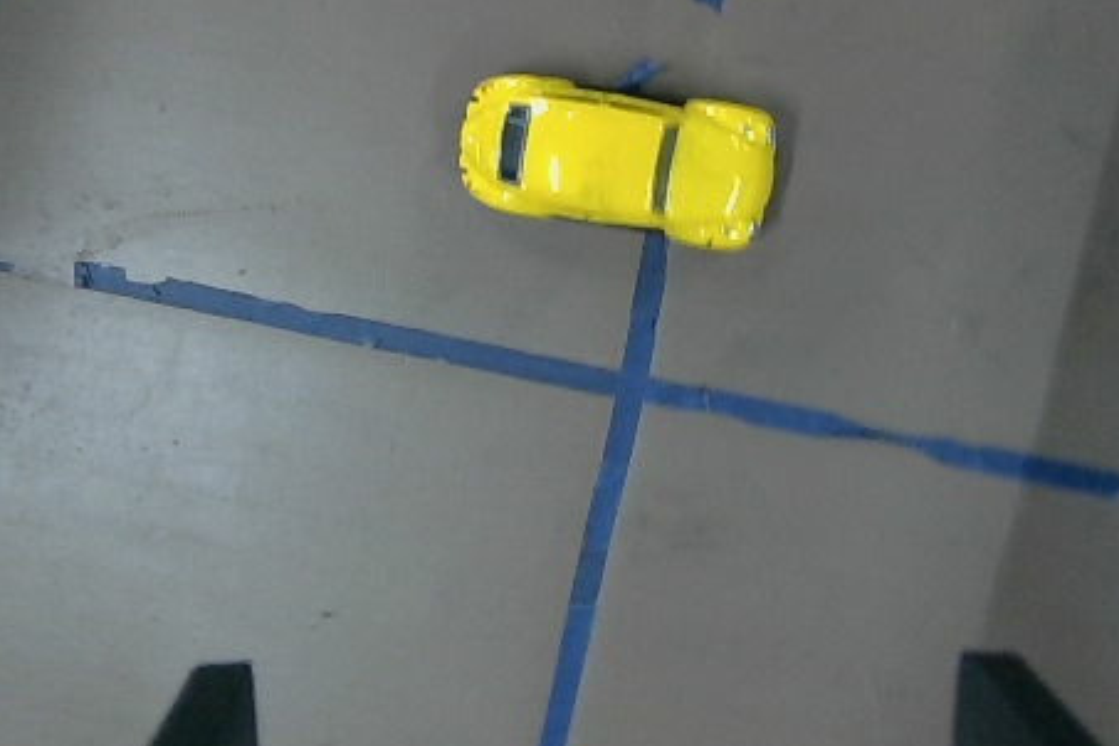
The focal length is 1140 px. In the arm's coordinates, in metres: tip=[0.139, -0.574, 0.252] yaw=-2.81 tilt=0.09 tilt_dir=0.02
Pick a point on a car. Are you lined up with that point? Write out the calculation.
Car: at (549, 146)
Spot straight below the gripper: (614, 384)
Error right in the image: about -0.020 m
Error up in the image: about 0.084 m
Image right, in the arm's axes = (cos(yaw), sin(yaw)) = (cos(-2.81), sin(-2.81)) = (-0.946, -0.326)
Image up, in the arm's axes = (-sin(yaw), cos(yaw)) = (0.326, -0.946)
Move = error right * image right + error up * image up = -0.020 * (-0.946, -0.326) + 0.084 * (0.326, -0.946) = (0.046, -0.073) m
Target = tip + move = (0.139, -0.574) + (0.046, -0.073) = (0.185, -0.647) m
Length of the move = sqrt(0.046^2 + (-0.073)^2) = 0.086 m
Lined up (within 0.02 m)? 0.086 >= 0.02, so no
